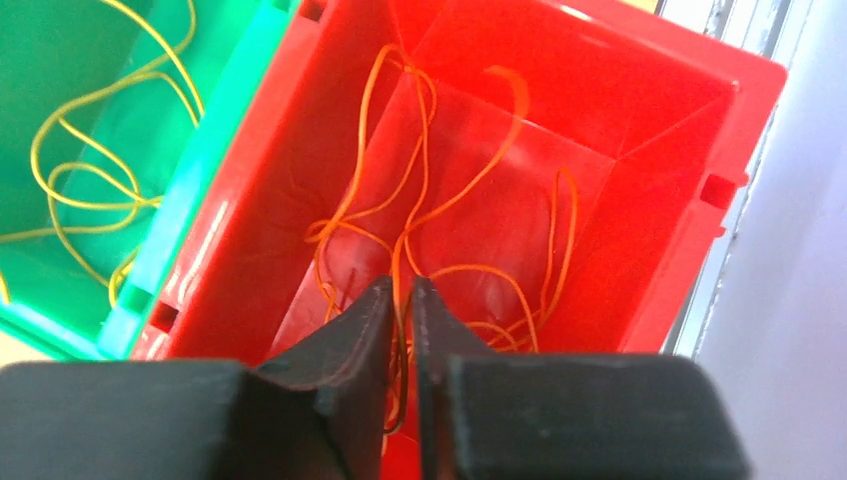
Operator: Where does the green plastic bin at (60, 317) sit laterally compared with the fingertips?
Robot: 12.4 cm left.
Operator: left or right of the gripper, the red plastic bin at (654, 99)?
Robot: Right.
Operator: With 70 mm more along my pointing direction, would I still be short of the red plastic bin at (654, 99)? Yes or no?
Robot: No.
